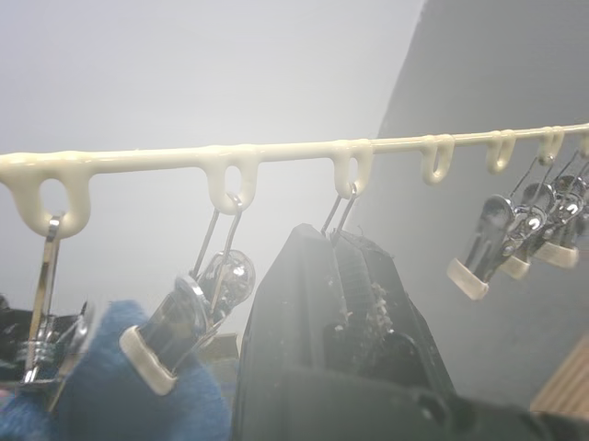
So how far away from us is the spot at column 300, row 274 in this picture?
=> 7.2 centimetres
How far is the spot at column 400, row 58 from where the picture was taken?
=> 92.4 centimetres
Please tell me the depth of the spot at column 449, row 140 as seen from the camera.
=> 13.3 centimetres
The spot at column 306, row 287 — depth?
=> 6.8 centimetres
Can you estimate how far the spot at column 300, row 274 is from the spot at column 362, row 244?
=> 2.2 centimetres
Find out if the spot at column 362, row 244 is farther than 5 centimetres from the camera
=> yes
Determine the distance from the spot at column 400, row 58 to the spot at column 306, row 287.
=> 99.7 centimetres
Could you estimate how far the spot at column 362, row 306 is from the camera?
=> 7.1 centimetres
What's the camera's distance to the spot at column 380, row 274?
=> 7.7 centimetres
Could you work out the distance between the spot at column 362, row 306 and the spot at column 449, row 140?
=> 9.0 centimetres
